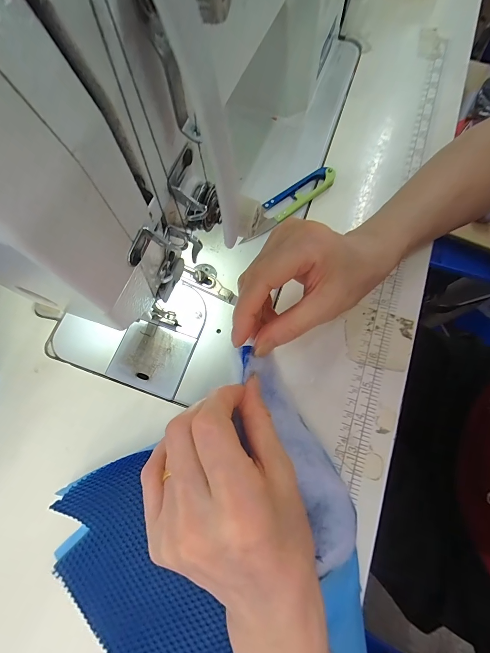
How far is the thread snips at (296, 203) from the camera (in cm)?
29.5
